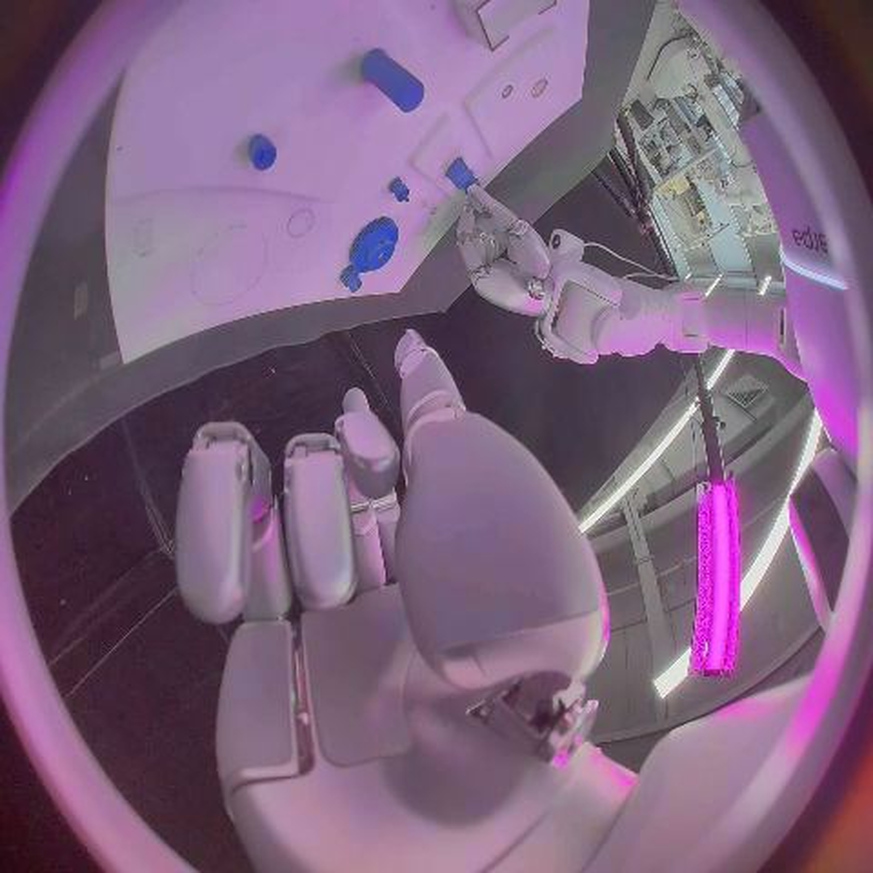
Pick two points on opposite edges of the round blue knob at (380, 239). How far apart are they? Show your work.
Actual span ≈ 6.4 cm
Edge pixels: (351, 269), (396, 224)
Span in the image = √((396 − 351)² + (269 − 224)²) = 64 px
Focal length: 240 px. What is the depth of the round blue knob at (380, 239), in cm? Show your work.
Depth = focal length × actual span / span in the image = 240 × 6.4 / 64 = 24.0 cm
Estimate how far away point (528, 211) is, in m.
0.46
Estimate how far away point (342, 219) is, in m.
0.19
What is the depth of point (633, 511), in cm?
196.2
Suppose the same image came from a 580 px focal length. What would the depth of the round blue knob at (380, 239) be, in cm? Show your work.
Depth = focal length × actual span / span in the image = 580 × 6.4 / 64 = 58.0 cm
